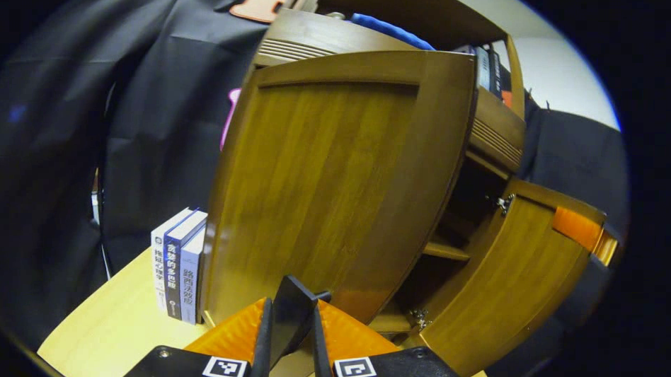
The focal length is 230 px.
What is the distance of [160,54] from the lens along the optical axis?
0.356 metres

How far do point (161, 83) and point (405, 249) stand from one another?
0.653 m

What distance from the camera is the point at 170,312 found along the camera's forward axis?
346mm

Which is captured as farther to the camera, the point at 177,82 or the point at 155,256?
the point at 177,82

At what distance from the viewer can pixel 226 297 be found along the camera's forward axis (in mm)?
269

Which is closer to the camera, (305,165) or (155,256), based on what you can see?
(305,165)

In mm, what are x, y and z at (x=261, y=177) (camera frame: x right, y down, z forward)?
(-75, -13, 223)

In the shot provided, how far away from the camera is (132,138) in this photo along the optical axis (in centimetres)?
38.6

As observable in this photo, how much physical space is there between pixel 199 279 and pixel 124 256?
0.475 m

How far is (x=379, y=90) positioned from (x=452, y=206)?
0.515 metres

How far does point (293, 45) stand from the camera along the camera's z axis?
244 millimetres

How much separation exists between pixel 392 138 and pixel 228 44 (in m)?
0.657

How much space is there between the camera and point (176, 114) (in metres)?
0.461

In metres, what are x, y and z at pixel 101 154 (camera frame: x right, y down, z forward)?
(-0.583, -0.115, 0.337)

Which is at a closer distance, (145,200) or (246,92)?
(246,92)

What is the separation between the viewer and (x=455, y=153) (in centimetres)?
9.8

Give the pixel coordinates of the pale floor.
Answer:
[115, 337]

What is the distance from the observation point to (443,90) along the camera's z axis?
99 mm
